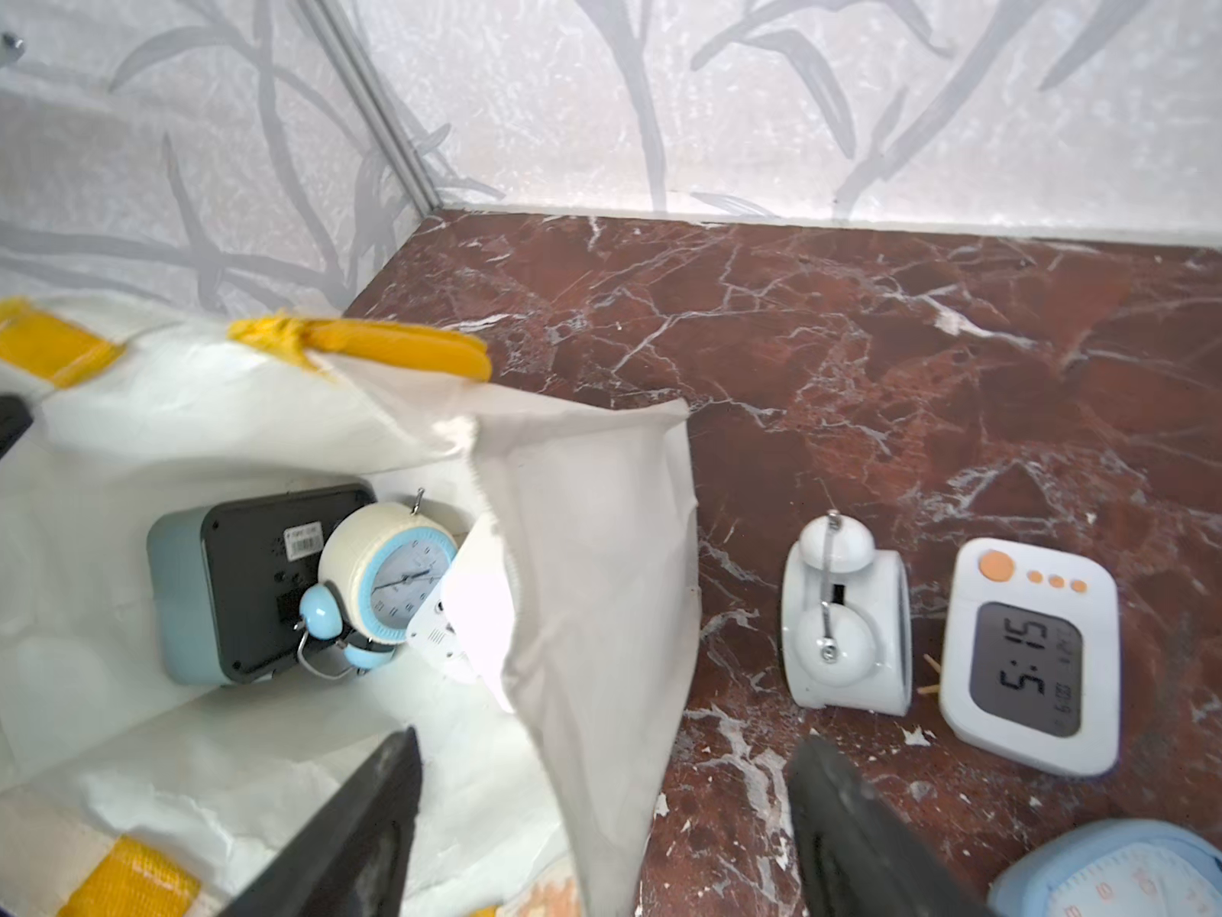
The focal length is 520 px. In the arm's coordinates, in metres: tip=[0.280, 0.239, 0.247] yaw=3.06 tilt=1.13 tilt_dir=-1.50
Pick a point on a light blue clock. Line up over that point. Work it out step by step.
Light blue clock: at (1136, 873)
Spot straight below the gripper: (731, 836)
Error right in the picture: about 0.162 m
Error up in the picture: about -0.014 m
Picture right, in the arm's axes = (cos(yaw), sin(yaw)) = (cos(3.06), sin(3.06)) = (-0.997, 0.082)
Picture up, in the arm's axes = (-sin(yaw), cos(yaw)) = (-0.082, -0.997)
Move = error right * picture right + error up * picture up = 0.162 * (-0.997, 0.082) + (-0.014) * (-0.082, -0.997) = (-0.160, 0.027) m
Target = tip + move = (0.280, 0.239) + (-0.160, 0.027) = (0.120, 0.266) m
Distance to move = sqrt((-0.160)^2 + 0.027^2) = 0.162 m
Already lined up (within 0.02 m)? 0.162 >= 0.02, so no
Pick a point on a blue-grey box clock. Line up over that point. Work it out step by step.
Blue-grey box clock: at (240, 587)
Spot straight below the gripper: (731, 836)
Error right in the picture: about -0.249 m
Error up in the picture: about 0.105 m
Picture right, in the arm's axes = (cos(yaw), sin(yaw)) = (cos(3.06), sin(3.06)) = (-0.997, 0.082)
Picture up, in the arm's axes = (-sin(yaw), cos(yaw)) = (-0.082, -0.997)
Move = error right * picture right + error up * picture up = -0.249 * (-0.997, 0.082) + 0.105 * (-0.082, -0.997) = (0.240, -0.125) m
Target = tip + move = (0.280, 0.239) + (0.240, -0.125) = (0.520, 0.114) m
Distance to move = sqrt(0.240^2 + (-0.125)^2) = 0.271 m
Already lined up (within 0.02 m)? 0.271 >= 0.02, so no
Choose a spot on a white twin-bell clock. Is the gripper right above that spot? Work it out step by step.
White twin-bell clock: at (848, 635)
Spot straight below the gripper: (731, 836)
Error right in the picture: about 0.068 m
Error up in the picture: about 0.062 m
Picture right, in the arm's axes = (cos(yaw), sin(yaw)) = (cos(3.06), sin(3.06)) = (-0.997, 0.082)
Picture up, in the arm's axes = (-sin(yaw), cos(yaw)) = (-0.082, -0.997)
Move = error right * picture right + error up * picture up = 0.068 * (-0.997, 0.082) + 0.062 * (-0.082, -0.997) = (-0.073, -0.056) m
Target = tip + move = (0.280, 0.239) + (-0.073, -0.056) = (0.207, 0.183) m
Distance to move = sqrt((-0.073)^2 + (-0.056)^2) = 0.092 m
Lined up (within 0.02 m)? 0.092 >= 0.02, so no
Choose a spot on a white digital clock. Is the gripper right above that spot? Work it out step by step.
White digital clock: at (1033, 659)
Spot straight below the gripper: (731, 836)
Error right in the picture: about 0.157 m
Error up in the picture: about 0.063 m
Picture right, in the arm's axes = (cos(yaw), sin(yaw)) = (cos(3.06), sin(3.06)) = (-0.997, 0.082)
Picture up, in the arm's axes = (-sin(yaw), cos(yaw)) = (-0.082, -0.997)
Move = error right * picture right + error up * picture up = 0.157 * (-0.997, 0.082) + 0.063 * (-0.082, -0.997) = (-0.162, -0.050) m
Target = tip + move = (0.280, 0.239) + (-0.162, -0.050) = (0.118, 0.189) m
Distance to move = sqrt((-0.162)^2 + (-0.050)^2) = 0.170 m
Lined up (within 0.02 m)? 0.170 >= 0.02, so no
